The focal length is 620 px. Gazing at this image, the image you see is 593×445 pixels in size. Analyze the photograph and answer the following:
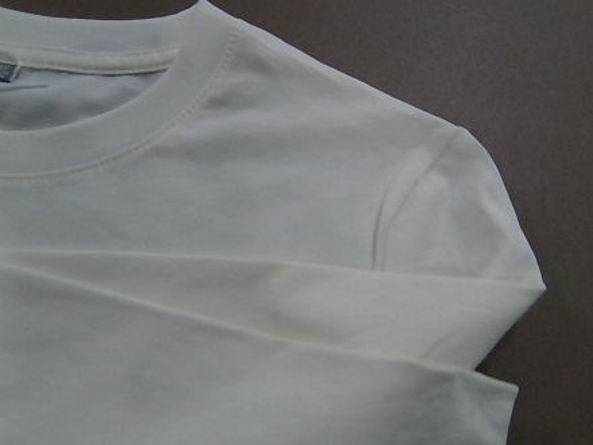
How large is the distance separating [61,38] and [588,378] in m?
0.276

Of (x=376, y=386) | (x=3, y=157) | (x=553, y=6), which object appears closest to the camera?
(x=376, y=386)

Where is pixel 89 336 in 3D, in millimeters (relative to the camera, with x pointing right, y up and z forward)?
(-84, -46, 251)

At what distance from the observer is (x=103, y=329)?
25.2 cm

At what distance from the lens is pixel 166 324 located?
0.253m

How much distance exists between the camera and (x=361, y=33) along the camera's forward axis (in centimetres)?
29.9

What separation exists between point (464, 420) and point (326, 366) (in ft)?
0.186

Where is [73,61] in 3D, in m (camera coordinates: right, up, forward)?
(-0.103, 0.075, 0.290)

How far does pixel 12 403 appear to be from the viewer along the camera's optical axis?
0.793ft

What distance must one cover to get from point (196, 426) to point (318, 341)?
2.30 inches

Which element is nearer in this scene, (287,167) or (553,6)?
(287,167)

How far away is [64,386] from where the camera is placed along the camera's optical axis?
24.5cm

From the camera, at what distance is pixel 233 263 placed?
0.262 m

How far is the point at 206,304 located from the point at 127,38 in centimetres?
13.3

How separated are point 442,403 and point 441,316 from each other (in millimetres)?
34

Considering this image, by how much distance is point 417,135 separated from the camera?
282 millimetres

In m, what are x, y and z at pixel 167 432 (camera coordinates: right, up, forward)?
(-0.050, -0.081, 0.240)

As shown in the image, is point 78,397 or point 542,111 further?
point 542,111

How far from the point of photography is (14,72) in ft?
0.939

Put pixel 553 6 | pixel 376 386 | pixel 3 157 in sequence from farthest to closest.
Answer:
1. pixel 553 6
2. pixel 3 157
3. pixel 376 386

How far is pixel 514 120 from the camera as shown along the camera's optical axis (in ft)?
0.940

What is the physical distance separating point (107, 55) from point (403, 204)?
153 mm
